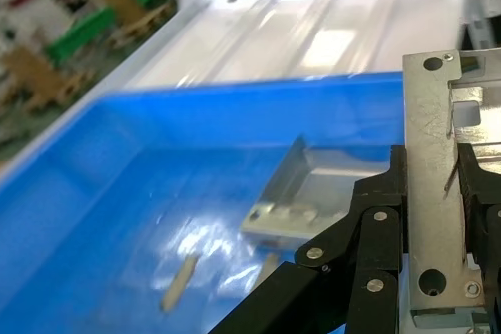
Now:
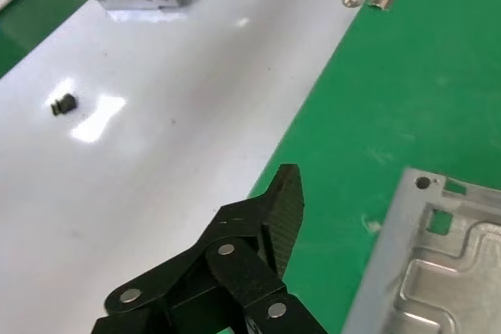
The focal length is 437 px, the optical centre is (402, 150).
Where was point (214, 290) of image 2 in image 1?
on the gripper
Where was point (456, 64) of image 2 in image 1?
out of view
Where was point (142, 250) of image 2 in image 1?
out of view
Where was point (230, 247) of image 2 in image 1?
on the gripper
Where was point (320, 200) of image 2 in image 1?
out of view
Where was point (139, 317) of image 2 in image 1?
on the gripper
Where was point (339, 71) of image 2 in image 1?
out of view
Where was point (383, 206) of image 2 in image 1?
out of view
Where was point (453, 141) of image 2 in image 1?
out of view
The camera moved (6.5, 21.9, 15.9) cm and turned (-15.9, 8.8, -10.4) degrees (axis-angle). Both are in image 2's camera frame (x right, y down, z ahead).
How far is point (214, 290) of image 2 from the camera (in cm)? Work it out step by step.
Match in image 1: it moves with the camera, so can't triangulate
Depth: about 10.2 cm
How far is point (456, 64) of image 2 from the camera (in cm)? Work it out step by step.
Match in image 1: out of view, so can't triangulate
Depth: about 32.6 cm
